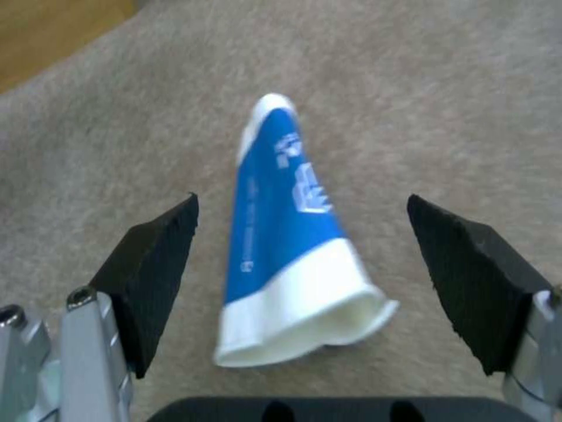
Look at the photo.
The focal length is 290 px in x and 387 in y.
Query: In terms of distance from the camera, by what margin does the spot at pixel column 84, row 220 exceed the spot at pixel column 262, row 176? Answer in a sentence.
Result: Along the depth axis, the spot at pixel column 84, row 220 lies beyond the spot at pixel column 262, row 176 by 90 mm.
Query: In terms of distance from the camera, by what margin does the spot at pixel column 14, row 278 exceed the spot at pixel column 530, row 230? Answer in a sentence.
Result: Along the depth axis, the spot at pixel column 14, row 278 lies beyond the spot at pixel column 530, row 230 by 56 mm.
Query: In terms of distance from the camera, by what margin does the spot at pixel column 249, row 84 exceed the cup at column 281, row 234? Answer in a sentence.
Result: Along the depth axis, the spot at pixel column 249, row 84 lies beyond the cup at column 281, row 234 by 157 mm.
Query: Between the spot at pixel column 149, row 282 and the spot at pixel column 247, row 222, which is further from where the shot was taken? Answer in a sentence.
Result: Looking at the spot at pixel column 247, row 222 and the spot at pixel column 149, row 282, the one further back is the spot at pixel column 247, row 222.
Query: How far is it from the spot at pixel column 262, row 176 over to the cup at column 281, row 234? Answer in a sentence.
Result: The distance of the spot at pixel column 262, row 176 from the cup at column 281, row 234 is about 37 mm.
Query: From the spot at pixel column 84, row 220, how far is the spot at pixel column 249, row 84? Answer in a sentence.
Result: The segment joining the spot at pixel column 84, row 220 and the spot at pixel column 249, row 84 has a length of 189 mm.
